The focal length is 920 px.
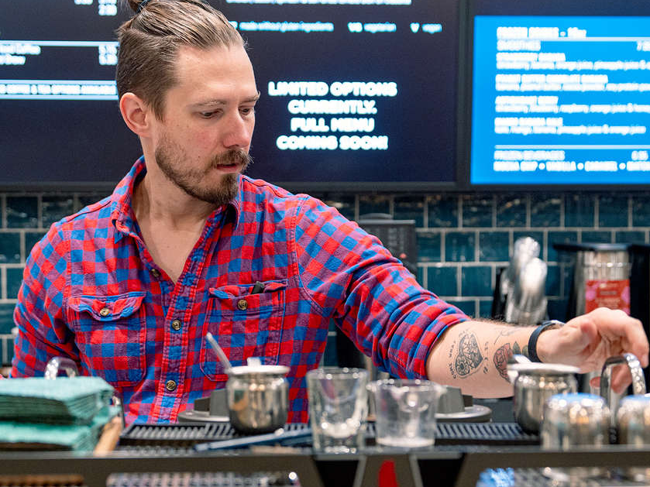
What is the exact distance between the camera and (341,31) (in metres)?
3.00

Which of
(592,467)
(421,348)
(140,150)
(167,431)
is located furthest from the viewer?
(140,150)

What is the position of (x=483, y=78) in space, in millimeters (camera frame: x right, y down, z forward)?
(521, -544, 3033)

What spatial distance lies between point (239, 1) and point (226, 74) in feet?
4.16

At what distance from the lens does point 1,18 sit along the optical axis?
2967mm

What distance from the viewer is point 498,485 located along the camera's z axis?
0.95m

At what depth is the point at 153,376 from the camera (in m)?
1.79

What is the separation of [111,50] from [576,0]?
1518 mm

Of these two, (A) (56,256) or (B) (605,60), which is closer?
(A) (56,256)

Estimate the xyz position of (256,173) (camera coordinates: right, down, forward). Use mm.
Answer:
(-222, -227, 3037)

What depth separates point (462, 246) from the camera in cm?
321

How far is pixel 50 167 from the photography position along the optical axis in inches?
118

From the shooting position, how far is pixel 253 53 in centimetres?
300

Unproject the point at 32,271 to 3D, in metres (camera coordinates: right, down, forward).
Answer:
(-0.59, 0.06, 1.90)

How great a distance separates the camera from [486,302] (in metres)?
3.23

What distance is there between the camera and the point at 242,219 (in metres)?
1.89

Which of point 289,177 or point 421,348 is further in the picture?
point 289,177

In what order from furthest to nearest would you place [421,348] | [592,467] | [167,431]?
[421,348], [167,431], [592,467]

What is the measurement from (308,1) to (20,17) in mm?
908

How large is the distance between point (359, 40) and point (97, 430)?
7.09ft

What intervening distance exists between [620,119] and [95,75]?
5.64ft

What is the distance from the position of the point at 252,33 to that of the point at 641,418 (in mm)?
2252

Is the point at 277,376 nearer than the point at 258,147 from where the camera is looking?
Yes
